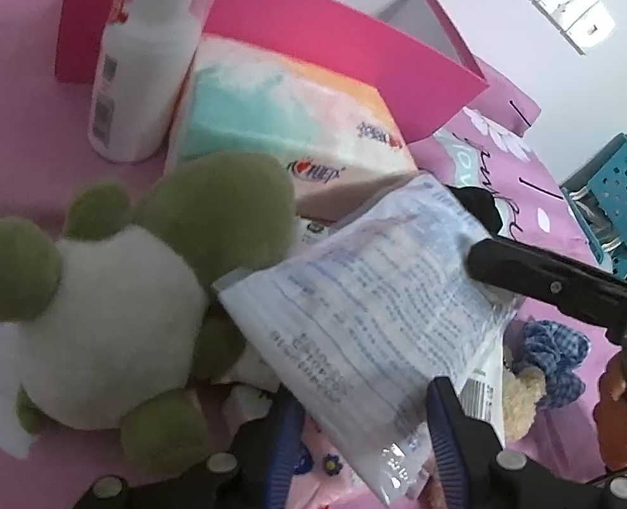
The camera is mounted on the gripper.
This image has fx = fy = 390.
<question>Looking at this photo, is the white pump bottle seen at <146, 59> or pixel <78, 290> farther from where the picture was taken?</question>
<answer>the white pump bottle seen at <146, 59></answer>
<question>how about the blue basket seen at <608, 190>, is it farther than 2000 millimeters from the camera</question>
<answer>nope</answer>
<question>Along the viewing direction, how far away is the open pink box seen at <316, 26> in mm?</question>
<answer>194 millimeters</answer>
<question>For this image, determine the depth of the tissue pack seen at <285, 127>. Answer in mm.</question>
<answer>165 millimeters</answer>
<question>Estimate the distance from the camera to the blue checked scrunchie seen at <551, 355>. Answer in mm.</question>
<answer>229 millimeters</answer>
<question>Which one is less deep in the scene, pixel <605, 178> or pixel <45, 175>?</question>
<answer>pixel <45, 175></answer>
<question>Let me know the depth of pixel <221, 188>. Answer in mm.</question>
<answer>124 millimeters</answer>
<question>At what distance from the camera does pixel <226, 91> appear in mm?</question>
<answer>155 millimeters</answer>
